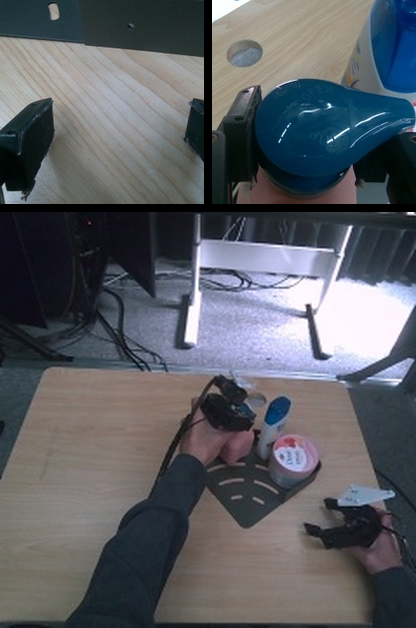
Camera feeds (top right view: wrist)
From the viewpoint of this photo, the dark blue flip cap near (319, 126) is 8 cm away.
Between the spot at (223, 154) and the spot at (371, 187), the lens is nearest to the spot at (223, 154).
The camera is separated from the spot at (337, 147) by 7 cm.
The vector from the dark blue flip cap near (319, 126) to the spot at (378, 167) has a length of 3 cm.
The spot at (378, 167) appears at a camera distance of 9 cm.
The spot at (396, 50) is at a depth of 10 cm.
